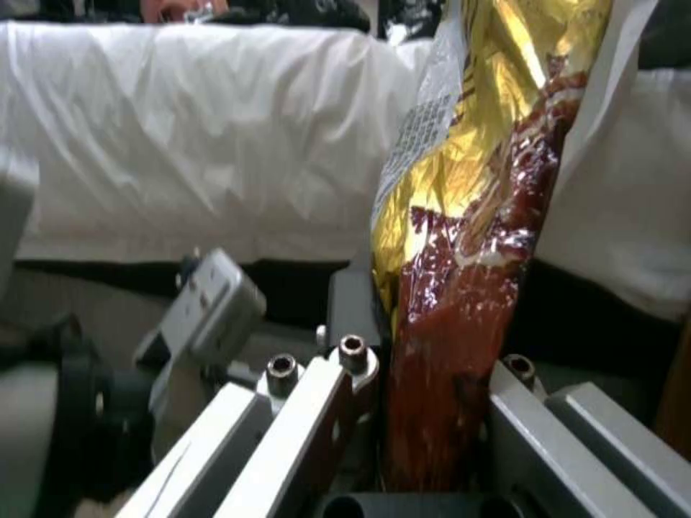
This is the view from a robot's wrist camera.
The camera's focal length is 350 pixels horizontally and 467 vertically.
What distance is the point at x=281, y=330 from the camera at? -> 0.608 metres
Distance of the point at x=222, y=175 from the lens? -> 0.541 metres
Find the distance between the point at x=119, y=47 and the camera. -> 0.542 metres
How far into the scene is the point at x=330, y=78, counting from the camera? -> 0.500 metres
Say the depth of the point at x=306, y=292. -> 0.594 metres
